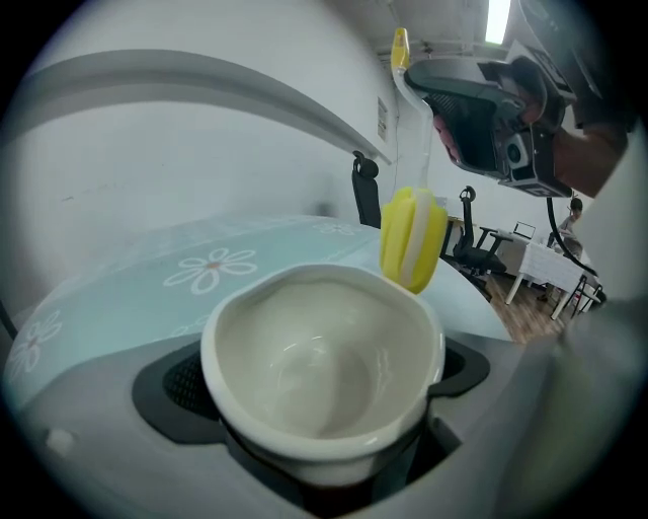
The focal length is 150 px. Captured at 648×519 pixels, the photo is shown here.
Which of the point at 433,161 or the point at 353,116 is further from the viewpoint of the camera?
the point at 433,161

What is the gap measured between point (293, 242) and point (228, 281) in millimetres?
179

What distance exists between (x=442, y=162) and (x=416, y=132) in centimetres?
76.3

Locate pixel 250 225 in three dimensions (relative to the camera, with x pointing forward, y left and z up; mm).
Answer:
(503, 268, 111)

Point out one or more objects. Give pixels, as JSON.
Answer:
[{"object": "cup", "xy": [324, 356]}]

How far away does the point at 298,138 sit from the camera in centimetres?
100.3

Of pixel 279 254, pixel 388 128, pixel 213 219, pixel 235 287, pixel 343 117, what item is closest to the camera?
pixel 235 287

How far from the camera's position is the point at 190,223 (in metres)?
0.570

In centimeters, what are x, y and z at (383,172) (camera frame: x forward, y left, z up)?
(237.6, -99.1, 146.2)

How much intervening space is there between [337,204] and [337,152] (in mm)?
558

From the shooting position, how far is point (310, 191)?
1264 mm

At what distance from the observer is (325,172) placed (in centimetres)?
135.7

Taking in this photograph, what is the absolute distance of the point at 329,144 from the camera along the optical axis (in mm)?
1298

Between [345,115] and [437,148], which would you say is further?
[437,148]

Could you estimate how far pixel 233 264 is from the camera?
0.231 metres

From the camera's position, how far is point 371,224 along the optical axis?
1145mm

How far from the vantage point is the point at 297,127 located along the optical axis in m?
0.963

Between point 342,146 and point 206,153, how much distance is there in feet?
4.526
